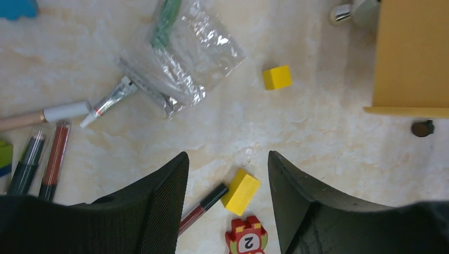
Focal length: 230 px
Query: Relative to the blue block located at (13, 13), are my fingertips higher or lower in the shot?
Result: lower
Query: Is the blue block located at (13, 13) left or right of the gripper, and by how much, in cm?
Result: 19.9 cm left
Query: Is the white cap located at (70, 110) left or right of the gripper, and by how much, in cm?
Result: 16.2 cm left
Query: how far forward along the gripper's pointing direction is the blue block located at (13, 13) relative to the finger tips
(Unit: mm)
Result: roughly 135 mm
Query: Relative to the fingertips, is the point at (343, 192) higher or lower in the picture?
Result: lower
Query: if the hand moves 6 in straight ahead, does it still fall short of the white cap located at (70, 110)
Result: no
